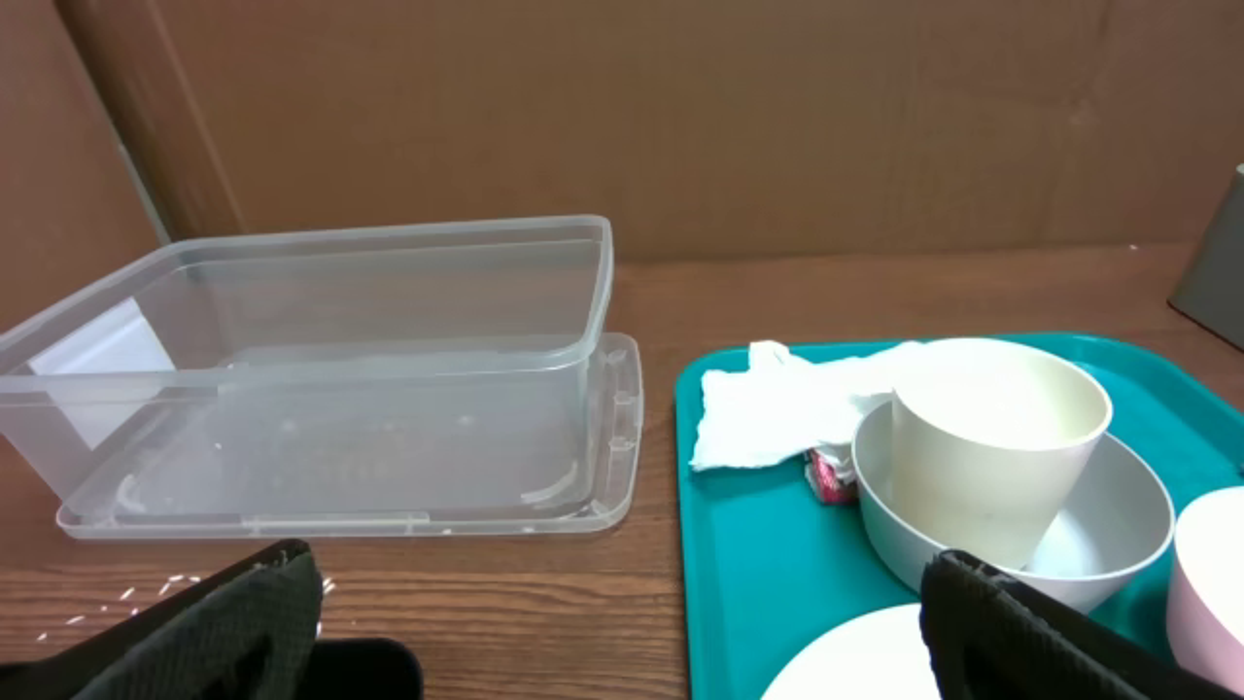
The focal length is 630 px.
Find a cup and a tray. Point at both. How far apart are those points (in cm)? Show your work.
Cup: at (1003, 411), depth ≈ 26.4 cm
Tray: at (784, 570), depth ≈ 29.0 cm
Difference in the image plane ≈ 11.5 cm
Depth difference = 29.0 − 26.4 = 2.6 cm
Total distance = √(difference in the image plane² + depth difference²) = √(11.5² + 2.6²) = 11.8 cm
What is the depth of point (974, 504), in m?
0.236
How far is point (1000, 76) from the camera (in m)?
0.512
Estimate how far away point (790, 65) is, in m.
0.521
